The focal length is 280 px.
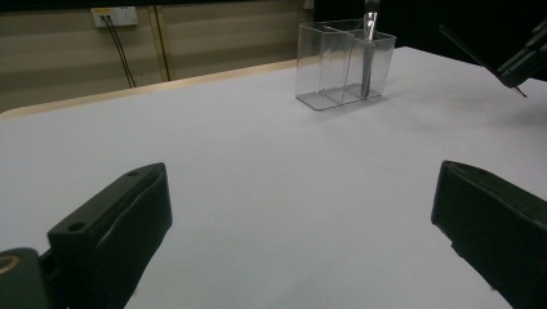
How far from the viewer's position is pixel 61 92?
4.041 ft

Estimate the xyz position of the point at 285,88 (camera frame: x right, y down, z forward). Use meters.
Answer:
(0.018, -0.106, 0.444)

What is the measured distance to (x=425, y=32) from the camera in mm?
914

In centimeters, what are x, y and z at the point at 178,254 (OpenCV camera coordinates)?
(-6.5, 6.8, 19.1)

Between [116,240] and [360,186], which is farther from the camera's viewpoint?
[360,186]

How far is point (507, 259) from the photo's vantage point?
68 mm

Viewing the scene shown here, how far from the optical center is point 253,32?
1.60 metres

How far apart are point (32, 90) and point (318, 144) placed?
4.569 feet

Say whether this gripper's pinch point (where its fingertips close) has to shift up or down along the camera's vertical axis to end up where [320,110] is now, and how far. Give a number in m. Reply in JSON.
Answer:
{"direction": "up", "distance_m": 0.068}

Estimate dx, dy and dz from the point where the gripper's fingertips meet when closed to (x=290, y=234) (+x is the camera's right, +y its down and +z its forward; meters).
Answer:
(0.003, 0.052, 0.093)

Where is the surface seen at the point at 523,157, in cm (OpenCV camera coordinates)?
(26.7, 0.3, 29.7)

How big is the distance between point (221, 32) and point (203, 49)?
134 millimetres

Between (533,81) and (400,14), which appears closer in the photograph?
(533,81)

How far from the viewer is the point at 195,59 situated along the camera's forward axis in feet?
4.98

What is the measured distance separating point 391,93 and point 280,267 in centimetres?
35.3

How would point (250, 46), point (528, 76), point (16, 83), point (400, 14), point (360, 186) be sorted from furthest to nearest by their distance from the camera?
point (250, 46)
point (16, 83)
point (400, 14)
point (528, 76)
point (360, 186)

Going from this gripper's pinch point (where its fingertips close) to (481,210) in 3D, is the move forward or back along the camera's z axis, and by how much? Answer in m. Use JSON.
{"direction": "back", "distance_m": 0.039}

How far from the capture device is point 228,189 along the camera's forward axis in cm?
24.6

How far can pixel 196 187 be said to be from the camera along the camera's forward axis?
24.7 centimetres

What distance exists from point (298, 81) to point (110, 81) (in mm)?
1257

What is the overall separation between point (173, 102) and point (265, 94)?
0.432 ft

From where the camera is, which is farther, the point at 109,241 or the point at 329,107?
the point at 329,107

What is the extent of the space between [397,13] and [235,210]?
1052mm

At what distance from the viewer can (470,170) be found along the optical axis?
8.3 centimetres

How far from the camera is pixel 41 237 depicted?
199mm

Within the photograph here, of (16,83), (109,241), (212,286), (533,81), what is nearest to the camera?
(109,241)

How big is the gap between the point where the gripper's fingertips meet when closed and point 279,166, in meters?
0.16
